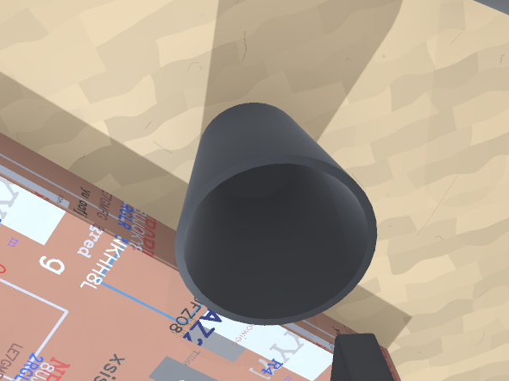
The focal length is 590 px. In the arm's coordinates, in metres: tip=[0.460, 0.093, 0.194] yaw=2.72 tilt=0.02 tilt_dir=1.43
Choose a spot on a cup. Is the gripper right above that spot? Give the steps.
Cup: at (270, 221)
Going straight down, the gripper lands at: (165, 136)
Offset right in the picture ≈ 0.043 m
Offset up in the picture ≈ -0.031 m
Picture right, in the arm's axes = (cos(yaw), sin(yaw)) = (cos(2.72), sin(2.72)) = (-0.912, 0.409)
Picture up, in the arm's axes = (-sin(yaw), cos(yaw)) = (-0.409, -0.912)
Move = offset right · picture right + offset up · picture up = 0.043 · (-0.912, 0.409) + (-0.031) · (-0.409, -0.912) = (-0.027, 0.046) m
New position = tip + move = (0.460, 0.093) + (-0.027, 0.046) = (0.433, 0.139) m
Distance to move = √((-0.027)² + 0.046²) = 0.053 m
Lined up (within 0.02 m)? 0.053 ≥ 0.02, so no
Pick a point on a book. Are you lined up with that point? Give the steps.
Book: at (97, 331)
Going straight down, the gripper lands at: (165, 136)
Offset right in the picture ≈ -0.036 m
Offset up in the picture ≈ -0.082 m
Picture right, in the arm's axes = (cos(yaw), sin(yaw)) = (cos(2.72), sin(2.72)) = (-0.912, 0.409)
Picture up, in the arm's axes = (-sin(yaw), cos(yaw)) = (-0.409, -0.912)
Move = offset right · picture right + offset up · picture up = -0.036 · (-0.912, 0.409) + (-0.082) · (-0.409, -0.912) = (0.066, 0.060) m
New position = tip + move = (0.460, 0.093) + (0.066, 0.060) = (0.526, 0.153) m
Distance to move = √(0.066² + 0.060²) = 0.089 m
Lined up (within 0.02 m)? 0.089 ≥ 0.02, so no
